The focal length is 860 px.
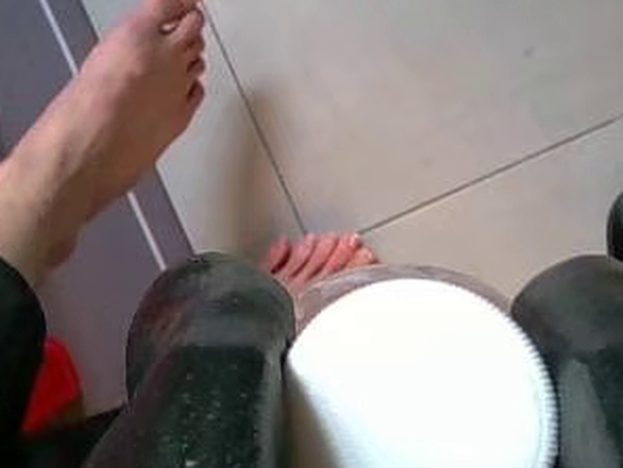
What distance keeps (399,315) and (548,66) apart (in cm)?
54.5

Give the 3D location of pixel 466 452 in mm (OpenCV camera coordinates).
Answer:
(14, 20, 78)

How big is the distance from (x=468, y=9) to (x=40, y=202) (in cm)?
32.7

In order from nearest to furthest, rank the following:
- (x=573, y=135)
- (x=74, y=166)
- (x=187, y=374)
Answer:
(x=187, y=374), (x=74, y=166), (x=573, y=135)

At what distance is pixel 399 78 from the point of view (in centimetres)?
61.6

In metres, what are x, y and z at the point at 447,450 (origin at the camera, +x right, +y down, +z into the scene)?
(0.013, 0.020, 0.079)

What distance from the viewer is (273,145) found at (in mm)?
643

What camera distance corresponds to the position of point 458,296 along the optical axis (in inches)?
3.37

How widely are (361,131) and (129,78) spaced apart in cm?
19.5

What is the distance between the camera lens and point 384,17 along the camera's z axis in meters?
0.615

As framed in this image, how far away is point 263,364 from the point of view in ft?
0.247

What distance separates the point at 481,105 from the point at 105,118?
266 mm

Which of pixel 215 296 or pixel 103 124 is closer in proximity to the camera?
pixel 215 296

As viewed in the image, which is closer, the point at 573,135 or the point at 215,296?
the point at 215,296

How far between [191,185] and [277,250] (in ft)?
0.290

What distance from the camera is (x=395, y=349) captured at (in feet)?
0.274

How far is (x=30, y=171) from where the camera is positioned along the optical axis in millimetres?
449

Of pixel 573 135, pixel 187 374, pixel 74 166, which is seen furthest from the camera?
pixel 573 135

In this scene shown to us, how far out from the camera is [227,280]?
3.62 inches

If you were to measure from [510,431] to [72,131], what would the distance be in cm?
42.2

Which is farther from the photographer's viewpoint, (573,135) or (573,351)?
(573,135)

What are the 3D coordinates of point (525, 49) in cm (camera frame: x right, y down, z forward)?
(15.0, -12.9, 59.4)

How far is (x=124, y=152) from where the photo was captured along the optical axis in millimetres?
491
